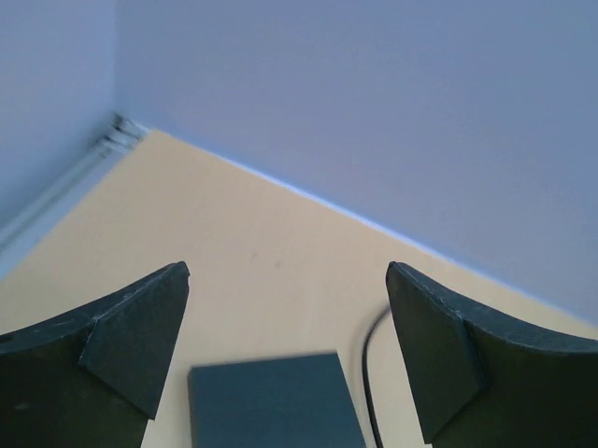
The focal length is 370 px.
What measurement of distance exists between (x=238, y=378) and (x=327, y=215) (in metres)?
0.314

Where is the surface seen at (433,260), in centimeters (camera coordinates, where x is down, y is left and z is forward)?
(5.4, -22.5, 62.4)

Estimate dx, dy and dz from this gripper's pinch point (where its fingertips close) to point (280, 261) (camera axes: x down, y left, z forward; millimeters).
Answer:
(27, 22, 343)

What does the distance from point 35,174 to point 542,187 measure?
66.0cm

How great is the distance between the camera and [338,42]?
43.6cm

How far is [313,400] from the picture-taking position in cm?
35.9

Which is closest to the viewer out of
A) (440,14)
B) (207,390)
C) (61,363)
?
(61,363)

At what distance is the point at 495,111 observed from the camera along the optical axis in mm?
453

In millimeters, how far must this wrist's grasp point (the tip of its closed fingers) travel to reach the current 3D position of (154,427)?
258

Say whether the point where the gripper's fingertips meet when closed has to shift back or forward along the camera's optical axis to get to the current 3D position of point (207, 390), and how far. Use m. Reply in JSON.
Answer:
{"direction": "forward", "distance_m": 0.178}

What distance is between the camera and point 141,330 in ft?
0.352

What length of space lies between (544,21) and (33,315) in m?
0.587

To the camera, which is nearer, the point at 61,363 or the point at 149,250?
the point at 61,363

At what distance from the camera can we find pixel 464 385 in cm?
8.2

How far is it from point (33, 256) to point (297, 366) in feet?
0.961

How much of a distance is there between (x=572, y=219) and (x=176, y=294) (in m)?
0.603

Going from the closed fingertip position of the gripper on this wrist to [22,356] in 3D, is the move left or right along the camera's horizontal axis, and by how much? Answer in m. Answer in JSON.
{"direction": "left", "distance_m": 0.042}

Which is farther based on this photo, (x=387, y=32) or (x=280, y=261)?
(x=280, y=261)

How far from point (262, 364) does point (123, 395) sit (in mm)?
281

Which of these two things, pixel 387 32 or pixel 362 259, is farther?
pixel 362 259

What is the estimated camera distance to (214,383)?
33.4cm

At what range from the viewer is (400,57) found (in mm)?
433

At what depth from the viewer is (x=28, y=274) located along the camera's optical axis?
0.355 meters

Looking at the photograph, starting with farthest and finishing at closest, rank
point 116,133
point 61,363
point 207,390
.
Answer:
point 116,133
point 207,390
point 61,363

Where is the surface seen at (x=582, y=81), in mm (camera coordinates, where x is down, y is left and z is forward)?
(-168, -319, 411)

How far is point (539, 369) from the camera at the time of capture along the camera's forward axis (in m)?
0.056

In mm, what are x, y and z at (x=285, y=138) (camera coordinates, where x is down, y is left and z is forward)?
(-134, 24, 541)
